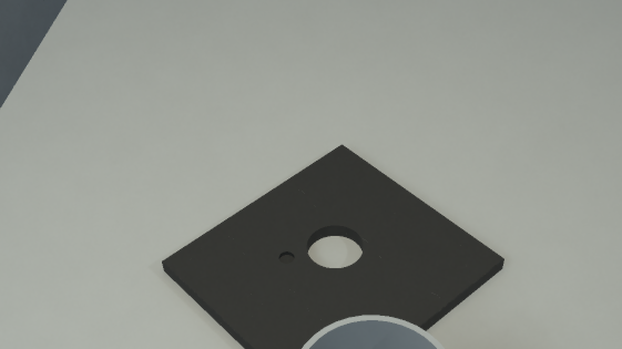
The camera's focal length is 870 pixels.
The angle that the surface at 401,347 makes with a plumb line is 7°.
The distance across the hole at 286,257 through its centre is 0.4 in.
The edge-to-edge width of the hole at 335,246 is 1.4 in.
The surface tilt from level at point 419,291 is 0°.
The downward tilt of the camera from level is 44°.
